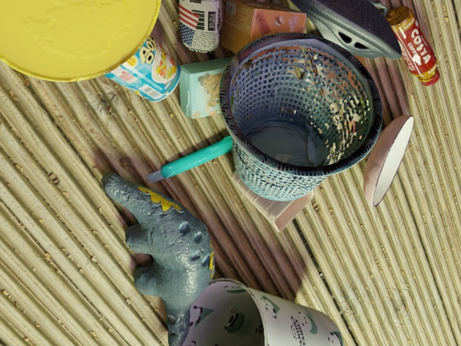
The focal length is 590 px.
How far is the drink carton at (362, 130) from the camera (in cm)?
111.6
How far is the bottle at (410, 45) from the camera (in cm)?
112.3
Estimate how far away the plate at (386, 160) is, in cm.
114.4
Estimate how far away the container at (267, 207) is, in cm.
99.6
